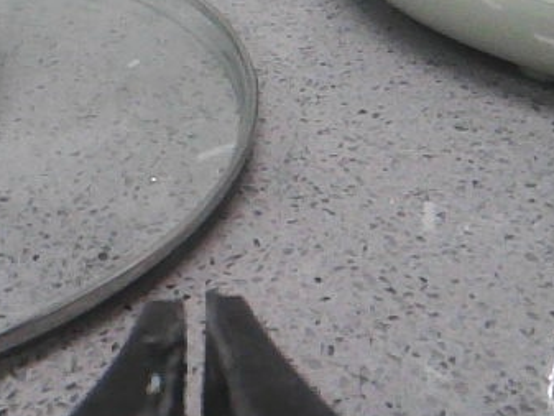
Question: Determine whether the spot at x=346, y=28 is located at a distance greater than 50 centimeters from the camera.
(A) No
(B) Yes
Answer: A

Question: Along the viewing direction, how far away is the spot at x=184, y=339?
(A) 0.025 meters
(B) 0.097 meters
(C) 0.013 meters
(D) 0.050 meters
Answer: B

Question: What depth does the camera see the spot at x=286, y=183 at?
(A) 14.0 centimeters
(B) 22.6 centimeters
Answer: B

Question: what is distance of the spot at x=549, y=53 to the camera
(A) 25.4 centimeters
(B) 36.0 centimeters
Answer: A

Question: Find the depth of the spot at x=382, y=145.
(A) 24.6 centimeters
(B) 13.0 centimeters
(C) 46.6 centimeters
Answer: A

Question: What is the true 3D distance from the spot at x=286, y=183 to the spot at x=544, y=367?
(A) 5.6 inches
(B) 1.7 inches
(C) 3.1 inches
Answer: C

